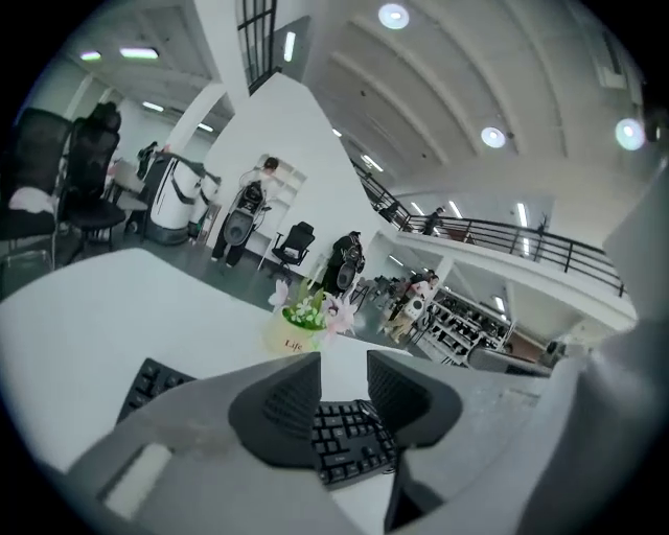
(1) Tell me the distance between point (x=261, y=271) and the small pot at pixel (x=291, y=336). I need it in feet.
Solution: My estimate is 8.0 feet.
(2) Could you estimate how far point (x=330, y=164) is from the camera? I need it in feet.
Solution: It's 8.6 feet away.
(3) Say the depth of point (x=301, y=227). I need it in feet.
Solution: Around 9.1 feet.
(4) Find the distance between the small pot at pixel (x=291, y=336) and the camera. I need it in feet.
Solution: 1.0 feet from the camera.
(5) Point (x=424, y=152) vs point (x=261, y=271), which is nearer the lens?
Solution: It's point (x=261, y=271).
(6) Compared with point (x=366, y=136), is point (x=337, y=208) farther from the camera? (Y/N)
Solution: N
